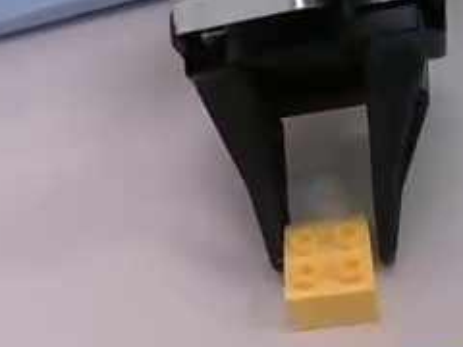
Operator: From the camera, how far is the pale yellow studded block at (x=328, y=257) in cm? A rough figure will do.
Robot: 28 centimetres
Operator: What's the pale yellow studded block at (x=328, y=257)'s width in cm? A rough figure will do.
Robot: 3 centimetres
